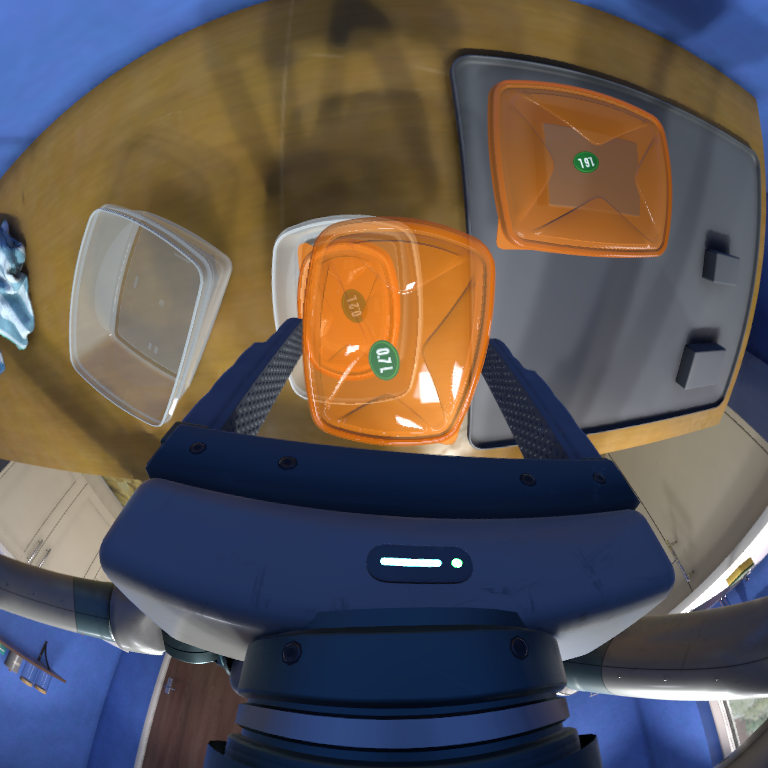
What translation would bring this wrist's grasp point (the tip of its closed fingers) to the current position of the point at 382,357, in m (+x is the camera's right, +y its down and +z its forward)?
(-0.008, 0.009, -0.001)

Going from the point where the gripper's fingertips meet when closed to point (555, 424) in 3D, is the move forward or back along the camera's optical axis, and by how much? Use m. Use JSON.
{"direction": "back", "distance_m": 0.089}

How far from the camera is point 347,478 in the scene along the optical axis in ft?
0.23

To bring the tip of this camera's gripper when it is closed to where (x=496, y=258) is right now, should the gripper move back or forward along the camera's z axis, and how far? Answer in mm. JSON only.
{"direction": "forward", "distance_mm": 57}

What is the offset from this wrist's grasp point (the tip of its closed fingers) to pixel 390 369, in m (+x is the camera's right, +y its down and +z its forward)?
(-0.003, 0.016, 0.003)

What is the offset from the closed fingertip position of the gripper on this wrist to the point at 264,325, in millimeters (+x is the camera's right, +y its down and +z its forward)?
(-123, -32, 95)

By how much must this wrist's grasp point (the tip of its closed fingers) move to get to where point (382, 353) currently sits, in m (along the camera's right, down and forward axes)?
(-0.008, 0.006, -0.002)

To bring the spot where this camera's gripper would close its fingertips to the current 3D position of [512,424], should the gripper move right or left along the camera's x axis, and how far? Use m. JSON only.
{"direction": "right", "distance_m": 0.057}

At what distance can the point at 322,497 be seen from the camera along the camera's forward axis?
0.06 m

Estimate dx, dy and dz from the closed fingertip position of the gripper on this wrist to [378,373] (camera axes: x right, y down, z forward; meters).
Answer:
(-0.010, 0.018, 0.005)

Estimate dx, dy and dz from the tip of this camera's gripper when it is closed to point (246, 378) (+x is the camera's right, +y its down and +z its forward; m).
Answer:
(-0.062, 0.023, -0.082)

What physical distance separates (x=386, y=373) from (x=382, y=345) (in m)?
0.02

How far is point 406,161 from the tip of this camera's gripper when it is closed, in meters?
0.16

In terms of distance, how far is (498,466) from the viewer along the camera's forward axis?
78 millimetres

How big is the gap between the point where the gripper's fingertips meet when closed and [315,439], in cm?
20.3

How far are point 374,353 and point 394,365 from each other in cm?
1.5

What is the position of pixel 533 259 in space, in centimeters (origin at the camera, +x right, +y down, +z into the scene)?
(13.6, -11.3, 26.2)

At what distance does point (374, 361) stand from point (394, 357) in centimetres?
1.3

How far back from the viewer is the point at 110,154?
200mm

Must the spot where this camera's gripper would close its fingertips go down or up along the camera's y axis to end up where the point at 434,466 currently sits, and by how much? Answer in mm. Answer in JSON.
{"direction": "down", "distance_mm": 45}
